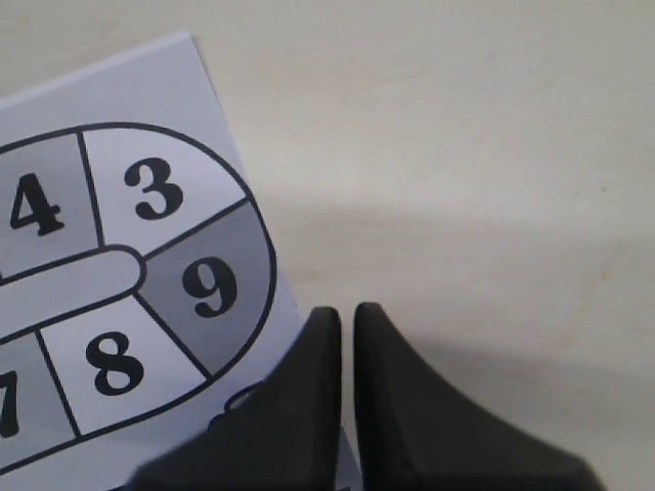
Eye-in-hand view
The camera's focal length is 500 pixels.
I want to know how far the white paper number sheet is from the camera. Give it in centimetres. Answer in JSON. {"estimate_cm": 19.0}
